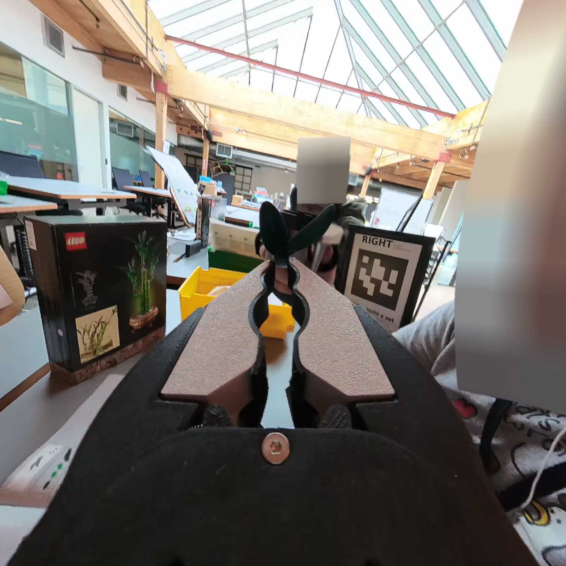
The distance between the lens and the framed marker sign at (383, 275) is 68.9 centimeters.
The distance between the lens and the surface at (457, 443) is 5.4 centimeters.
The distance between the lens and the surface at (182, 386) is 6.7 centimeters.
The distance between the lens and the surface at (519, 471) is 25.5 centimeters.
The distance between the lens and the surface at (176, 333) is 8.4 centimeters.
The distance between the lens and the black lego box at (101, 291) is 38.8 centimeters.
